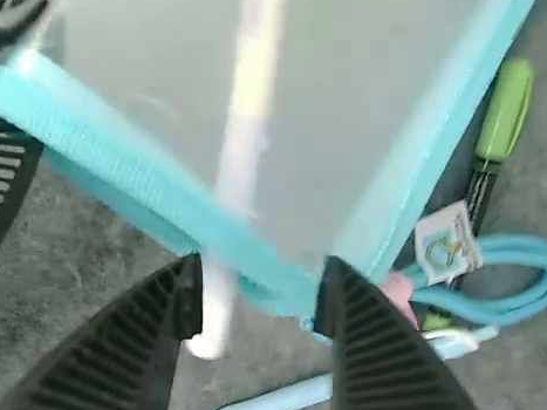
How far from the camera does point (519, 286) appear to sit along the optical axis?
0.821ft

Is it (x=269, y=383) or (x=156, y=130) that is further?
(x=269, y=383)

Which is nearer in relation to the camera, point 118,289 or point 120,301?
point 120,301

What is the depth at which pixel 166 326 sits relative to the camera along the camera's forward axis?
10.7 cm

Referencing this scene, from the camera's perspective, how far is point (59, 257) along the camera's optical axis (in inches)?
9.40

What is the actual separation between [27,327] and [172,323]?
16.6 centimetres

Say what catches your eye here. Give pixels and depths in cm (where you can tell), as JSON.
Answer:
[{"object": "blue looped cord", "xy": [526, 272]}, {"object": "pink eraser", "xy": [397, 289], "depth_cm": 23.4}, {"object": "light-blue pen", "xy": [262, 407], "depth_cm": 25.4}, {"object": "green pen", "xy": [503, 120], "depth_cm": 22.9}, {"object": "white pen", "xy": [257, 84]}, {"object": "translucent pouch", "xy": [333, 49]}]

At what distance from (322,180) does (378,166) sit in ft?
0.077

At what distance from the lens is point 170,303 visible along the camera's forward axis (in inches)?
4.39

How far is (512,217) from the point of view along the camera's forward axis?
0.244 metres

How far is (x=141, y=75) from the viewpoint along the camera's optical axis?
0.148m

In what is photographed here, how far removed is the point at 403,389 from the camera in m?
0.090

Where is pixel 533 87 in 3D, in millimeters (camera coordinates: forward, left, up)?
(233, -112, 51)

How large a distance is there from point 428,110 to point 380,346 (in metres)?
0.117

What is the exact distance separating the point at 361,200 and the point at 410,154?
26 millimetres

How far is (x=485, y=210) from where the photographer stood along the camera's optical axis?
0.240 m

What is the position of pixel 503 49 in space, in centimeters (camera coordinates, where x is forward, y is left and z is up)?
(20.6, -8.8, 6.0)

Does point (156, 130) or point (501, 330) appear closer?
point (156, 130)
